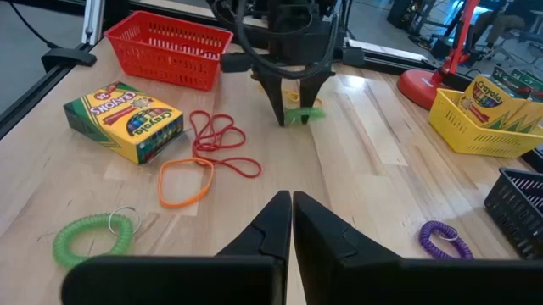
Horizontally in the image, the purple coil is, relative to the crayon box at pixel (125, 119), to the right.
The red basket at pixel (174, 37) is placed, relative to the black basket at pixel (513, 202), to the left in this shot.
For the yellow basket at pixel (476, 140) to be centred across the width of the image, it must move to the left.
Vertical direction in the photo, the yellow basket at pixel (476, 140) to the red basket at pixel (174, 37): up.
The way the black basket at pixel (513, 202) must go, vertically in the frame, to land at the yellow basket at pixel (476, 140) is up.
